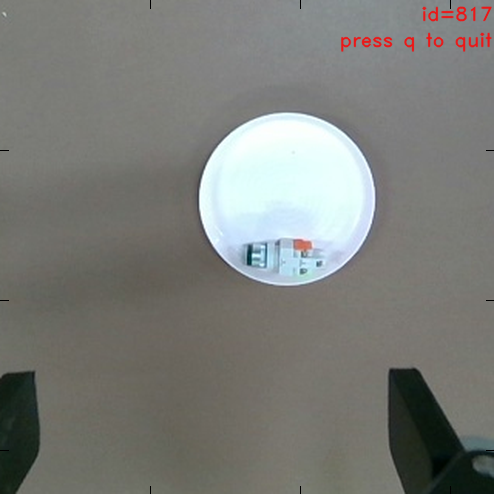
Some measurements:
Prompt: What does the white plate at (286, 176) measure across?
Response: approx. 18.7 cm

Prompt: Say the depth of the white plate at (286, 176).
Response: approx. 64.0 cm

